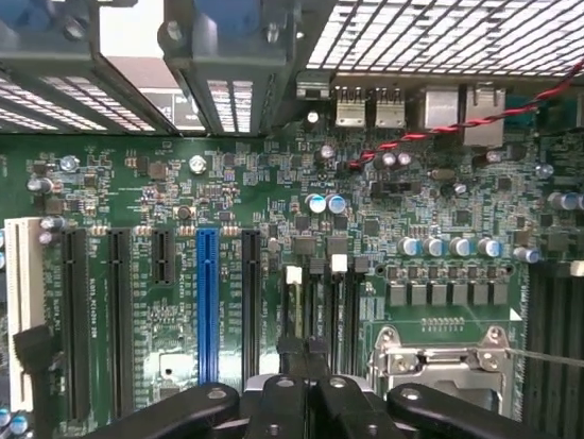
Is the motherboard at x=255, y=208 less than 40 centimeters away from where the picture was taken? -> yes
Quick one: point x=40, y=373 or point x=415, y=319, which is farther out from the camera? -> point x=415, y=319
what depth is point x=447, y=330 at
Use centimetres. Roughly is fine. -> 21 centimeters
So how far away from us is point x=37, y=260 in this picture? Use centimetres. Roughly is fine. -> 18 centimeters
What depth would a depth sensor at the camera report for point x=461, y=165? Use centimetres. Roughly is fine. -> 21 centimeters
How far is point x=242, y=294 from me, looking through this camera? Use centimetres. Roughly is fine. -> 20 centimeters
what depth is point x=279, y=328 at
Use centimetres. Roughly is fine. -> 20 centimeters
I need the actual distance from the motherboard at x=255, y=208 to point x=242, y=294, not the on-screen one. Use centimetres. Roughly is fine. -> 4 centimeters
